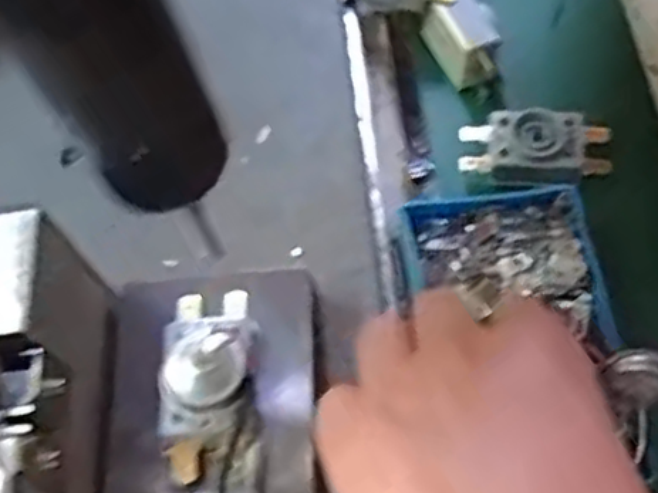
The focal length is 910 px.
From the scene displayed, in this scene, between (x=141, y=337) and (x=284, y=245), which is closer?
(x=141, y=337)

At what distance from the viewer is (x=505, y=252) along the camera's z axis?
1.142 ft

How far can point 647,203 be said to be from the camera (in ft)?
1.25

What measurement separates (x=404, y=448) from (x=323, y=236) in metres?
0.12

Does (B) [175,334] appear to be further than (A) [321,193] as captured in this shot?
No

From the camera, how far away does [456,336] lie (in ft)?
0.87

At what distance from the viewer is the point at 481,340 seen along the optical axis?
0.854 ft

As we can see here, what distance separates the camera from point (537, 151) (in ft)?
1.20

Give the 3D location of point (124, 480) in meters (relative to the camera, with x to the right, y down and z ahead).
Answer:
(-0.063, 0.072, 0.288)

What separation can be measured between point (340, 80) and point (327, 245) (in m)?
0.08

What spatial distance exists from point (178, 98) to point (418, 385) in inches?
3.99

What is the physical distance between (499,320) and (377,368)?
3.9cm

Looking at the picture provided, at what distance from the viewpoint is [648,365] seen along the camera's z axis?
290 millimetres

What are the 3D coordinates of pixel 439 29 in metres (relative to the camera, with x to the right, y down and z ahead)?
(0.049, -0.097, 0.399)

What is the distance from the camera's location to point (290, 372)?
0.972 ft

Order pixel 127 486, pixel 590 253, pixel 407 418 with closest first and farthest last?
pixel 407 418, pixel 127 486, pixel 590 253

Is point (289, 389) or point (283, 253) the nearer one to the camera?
point (289, 389)

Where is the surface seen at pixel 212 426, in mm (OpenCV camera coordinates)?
(-35, 54, 279)

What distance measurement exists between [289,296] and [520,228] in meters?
0.10

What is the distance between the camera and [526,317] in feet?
0.86

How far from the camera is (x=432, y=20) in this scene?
1.314 ft

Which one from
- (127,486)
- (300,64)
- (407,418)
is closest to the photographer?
(407,418)

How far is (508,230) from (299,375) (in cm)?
10.7
